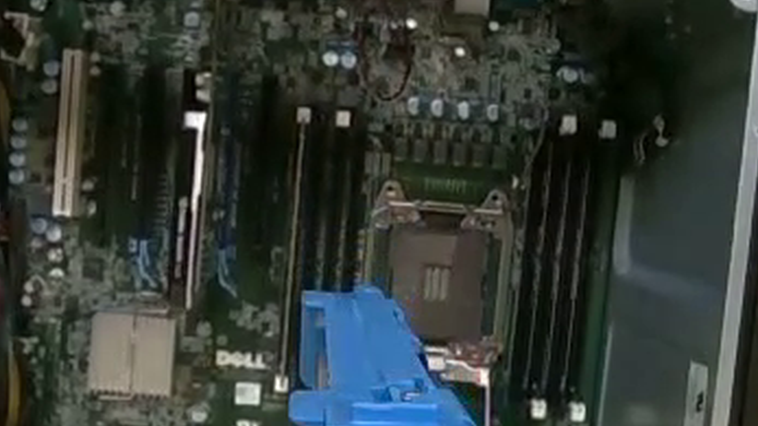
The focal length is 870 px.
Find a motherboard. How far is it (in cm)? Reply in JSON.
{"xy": [328, 169], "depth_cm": 45.7}
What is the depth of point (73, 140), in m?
0.45
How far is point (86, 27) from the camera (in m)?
0.45
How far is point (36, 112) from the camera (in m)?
0.46
